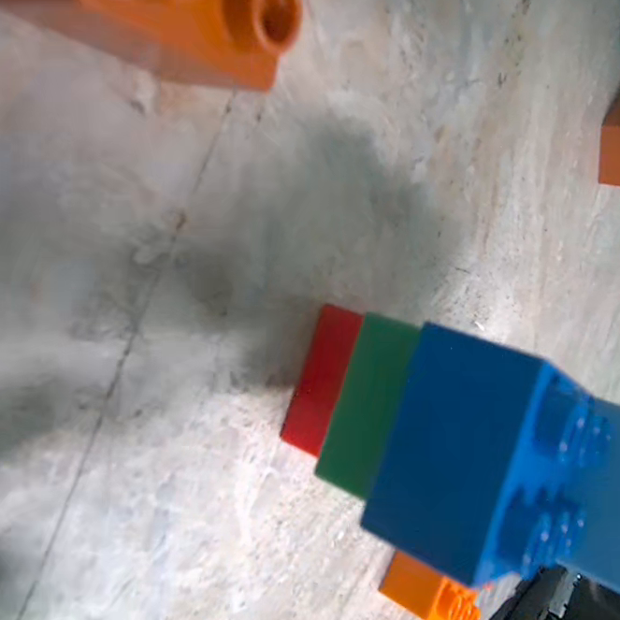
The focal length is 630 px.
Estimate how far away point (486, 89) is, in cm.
18.9
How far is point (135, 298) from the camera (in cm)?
10.4
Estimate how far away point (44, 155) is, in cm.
8.6
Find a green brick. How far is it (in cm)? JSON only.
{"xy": [363, 418], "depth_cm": 12.2}
